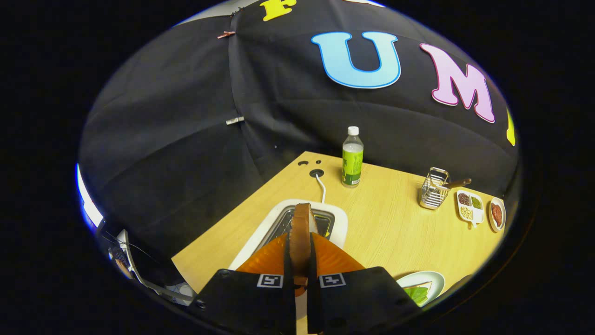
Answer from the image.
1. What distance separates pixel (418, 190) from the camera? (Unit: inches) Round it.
16in, roughly.
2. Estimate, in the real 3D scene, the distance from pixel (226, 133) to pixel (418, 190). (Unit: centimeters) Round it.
Approximately 89cm.
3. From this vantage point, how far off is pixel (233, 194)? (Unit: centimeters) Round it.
Roughly 81cm from the viewpoint.
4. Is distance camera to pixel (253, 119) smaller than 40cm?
no
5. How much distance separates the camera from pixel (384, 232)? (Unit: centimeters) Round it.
The depth is 32cm.
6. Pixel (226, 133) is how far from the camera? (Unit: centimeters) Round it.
Maybe 69cm.
